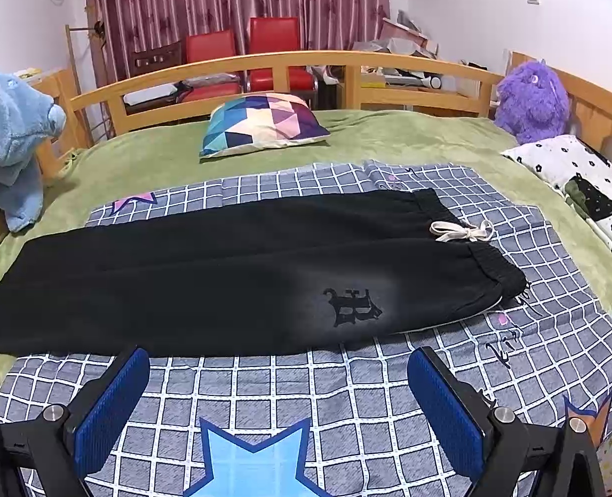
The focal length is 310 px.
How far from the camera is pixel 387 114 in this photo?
1074 millimetres

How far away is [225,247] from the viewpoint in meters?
0.483

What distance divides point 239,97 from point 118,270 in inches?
33.25

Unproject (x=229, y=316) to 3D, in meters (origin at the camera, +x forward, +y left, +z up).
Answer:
(0.362, 0.093, -0.084)

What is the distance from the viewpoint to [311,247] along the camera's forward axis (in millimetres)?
483

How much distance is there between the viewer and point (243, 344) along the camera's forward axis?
0.340m

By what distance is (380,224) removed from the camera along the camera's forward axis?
51.0 centimetres

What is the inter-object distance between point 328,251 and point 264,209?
7.24 inches

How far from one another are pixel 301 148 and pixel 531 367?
29.55 inches

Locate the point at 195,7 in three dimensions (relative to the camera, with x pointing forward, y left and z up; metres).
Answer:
(1.671, 0.766, 1.828)

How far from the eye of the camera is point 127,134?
1.008 metres

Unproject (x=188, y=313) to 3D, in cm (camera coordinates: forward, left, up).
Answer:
(36.4, 14.8, -8.3)

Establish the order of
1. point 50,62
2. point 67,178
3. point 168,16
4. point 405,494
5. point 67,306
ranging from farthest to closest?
point 168,16, point 50,62, point 67,178, point 67,306, point 405,494

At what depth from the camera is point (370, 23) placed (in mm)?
1989

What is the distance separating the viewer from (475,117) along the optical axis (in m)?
1.191

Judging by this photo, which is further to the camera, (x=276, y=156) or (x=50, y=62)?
(x=50, y=62)

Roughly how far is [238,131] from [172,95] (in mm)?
1277

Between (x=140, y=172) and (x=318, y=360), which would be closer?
(x=318, y=360)

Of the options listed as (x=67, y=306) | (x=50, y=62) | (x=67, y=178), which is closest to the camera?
(x=67, y=306)

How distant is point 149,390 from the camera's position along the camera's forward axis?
0.291 metres

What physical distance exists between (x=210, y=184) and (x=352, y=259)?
1.295 ft

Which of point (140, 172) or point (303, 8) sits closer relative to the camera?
point (140, 172)

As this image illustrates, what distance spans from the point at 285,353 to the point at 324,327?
2.14 inches
